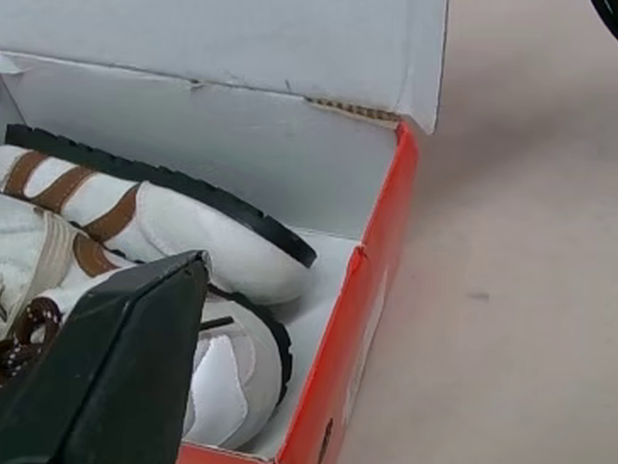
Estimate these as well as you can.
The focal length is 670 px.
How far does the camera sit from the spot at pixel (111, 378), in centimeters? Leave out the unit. 7.0
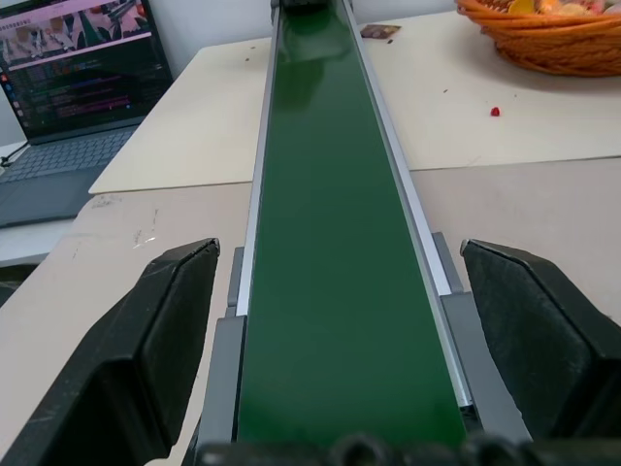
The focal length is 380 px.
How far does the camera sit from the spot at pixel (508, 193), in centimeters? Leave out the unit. 28.8
